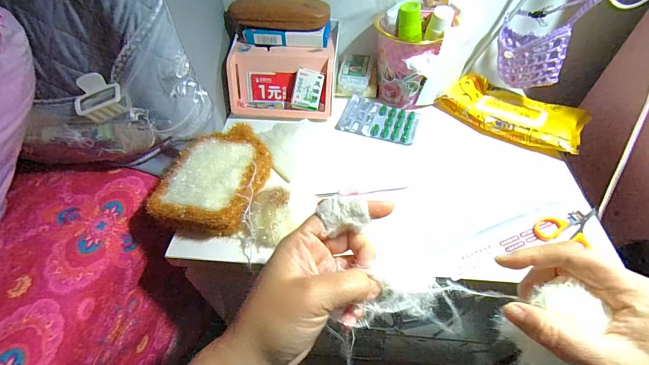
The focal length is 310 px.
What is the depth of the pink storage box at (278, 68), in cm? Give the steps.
Opposite edges: (226, 70), (336, 70)
Actual size ≈ 18.4 cm
Size in the image = 336 - 226 = 110 px
Depth = focal length × actual size / size in the image = 310 × 18.4 / 110 = 51.9 cm
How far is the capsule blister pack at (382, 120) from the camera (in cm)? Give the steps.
Opposite edges: (343, 111), (416, 131)
Actual size ≈ 12.2 cm
Size in the image = √((416 - 343)² + (131 - 111)²) = 76 px
Depth = focal length × actual size / size in the image = 310 × 12.2 / 76 = 49.8 cm
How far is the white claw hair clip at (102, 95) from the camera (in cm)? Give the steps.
Opposite edges: (73, 102), (130, 102)
Actual size ≈ 6.4 cm
Size in the image = 130 - 73 = 57 px
Depth = focal length × actual size / size in the image = 310 × 6.4 / 57 = 34.8 cm
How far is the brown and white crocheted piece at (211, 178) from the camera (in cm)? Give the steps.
Opposite edges: (244, 123), (176, 230)
Actual size ≈ 16.1 cm
Size in the image = √((244 - 176)² + (230 - 123)²) = 127 px
Depth = focal length × actual size / size in the image = 310 × 16.1 / 127 = 39.3 cm
